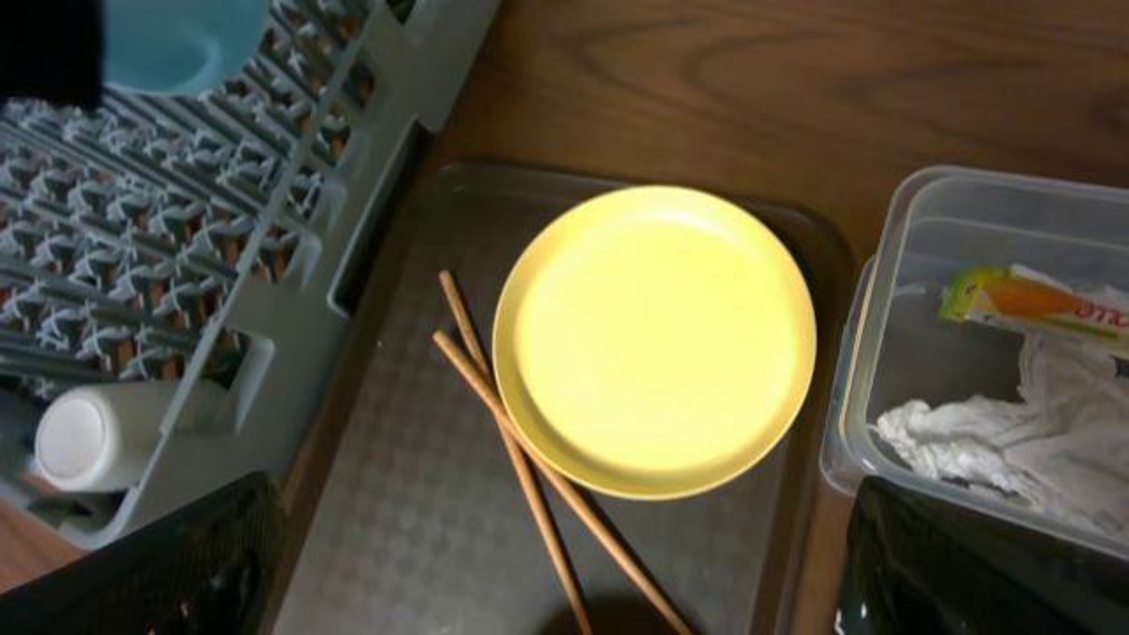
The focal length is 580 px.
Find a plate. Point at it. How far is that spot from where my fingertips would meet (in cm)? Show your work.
Where the fingertips would meet: pixel (558, 525), depth ≈ 9.5 cm
Plate: pixel (657, 320), depth ≈ 35.0 cm
Ahead = object depth − fingertip depth = 35.0 − 9.5 = 25.5 cm
Right of the fingertips ≈ 6.0 cm
Down from the fingertips ≈ -3.2 cm
Distance = √(ahead² + right² + down²) = √(25.5² + 6.0² + (-3.2)²) = 26.4 cm
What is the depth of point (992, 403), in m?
0.278
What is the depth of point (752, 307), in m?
0.337
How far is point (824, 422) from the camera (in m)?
0.309
